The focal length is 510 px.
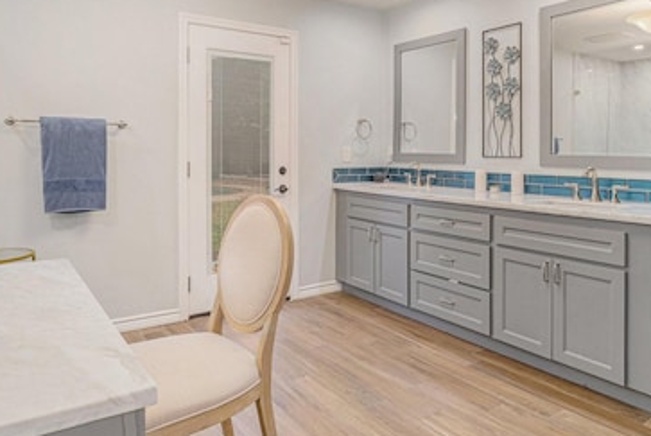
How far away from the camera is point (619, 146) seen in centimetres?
290

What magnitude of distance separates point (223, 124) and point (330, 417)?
2097 millimetres

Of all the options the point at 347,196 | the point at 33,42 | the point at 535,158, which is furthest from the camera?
the point at 347,196

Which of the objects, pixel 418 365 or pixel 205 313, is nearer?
pixel 418 365

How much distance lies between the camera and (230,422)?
2.22 metres

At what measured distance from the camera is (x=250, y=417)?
7.86 ft

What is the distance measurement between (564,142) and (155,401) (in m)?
3.01

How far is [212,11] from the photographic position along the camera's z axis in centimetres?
341

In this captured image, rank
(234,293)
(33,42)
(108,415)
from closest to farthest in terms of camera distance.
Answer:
(108,415) → (234,293) → (33,42)

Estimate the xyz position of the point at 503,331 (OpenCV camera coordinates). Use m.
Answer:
(1.00, 0.62, 2.99)

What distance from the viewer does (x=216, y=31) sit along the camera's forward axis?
345 cm

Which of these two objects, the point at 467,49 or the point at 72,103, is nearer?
the point at 72,103

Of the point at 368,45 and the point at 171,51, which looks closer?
the point at 171,51

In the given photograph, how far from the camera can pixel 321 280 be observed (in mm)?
4264

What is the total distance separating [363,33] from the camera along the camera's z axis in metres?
4.27

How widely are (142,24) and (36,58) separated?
2.20 feet

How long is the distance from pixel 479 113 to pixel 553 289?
148cm

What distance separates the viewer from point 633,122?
2.84m

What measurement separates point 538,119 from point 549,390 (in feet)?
5.38

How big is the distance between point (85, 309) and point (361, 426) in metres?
1.46

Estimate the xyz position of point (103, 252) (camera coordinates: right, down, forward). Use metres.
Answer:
(-1.38, 0.19, 3.19)

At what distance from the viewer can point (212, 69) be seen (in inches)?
137

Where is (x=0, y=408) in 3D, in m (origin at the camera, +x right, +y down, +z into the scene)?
(-0.47, 0.27, 0.77)
